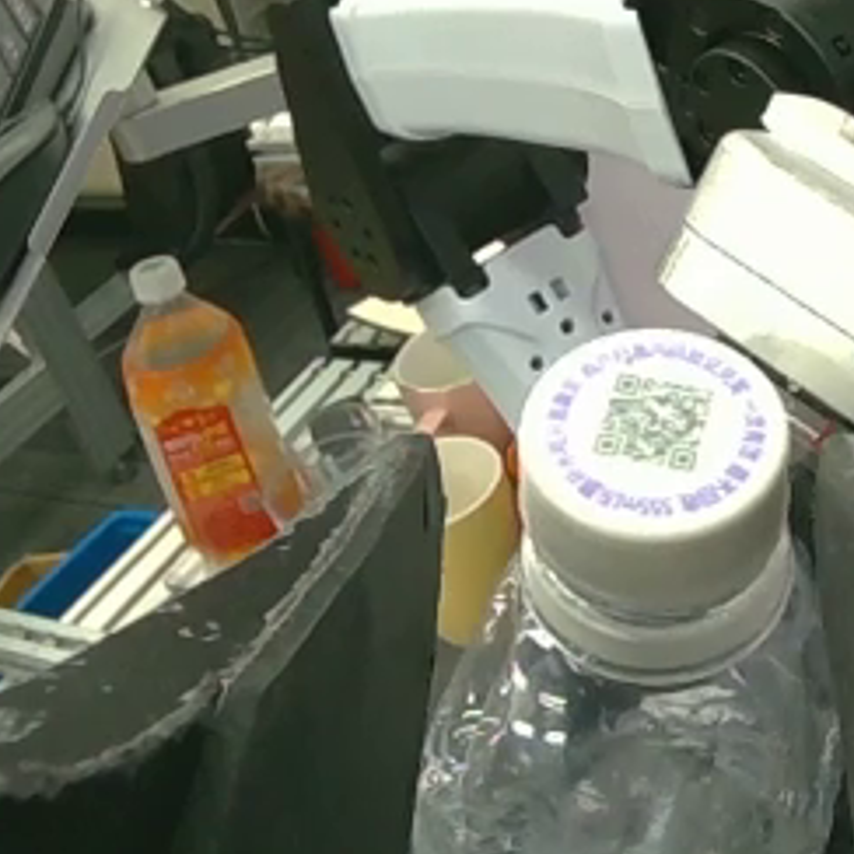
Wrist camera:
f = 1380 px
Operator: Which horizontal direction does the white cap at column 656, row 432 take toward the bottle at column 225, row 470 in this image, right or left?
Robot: Left
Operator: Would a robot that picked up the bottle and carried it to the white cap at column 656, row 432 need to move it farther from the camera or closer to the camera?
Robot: Closer
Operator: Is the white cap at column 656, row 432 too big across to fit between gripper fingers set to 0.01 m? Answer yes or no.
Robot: Yes
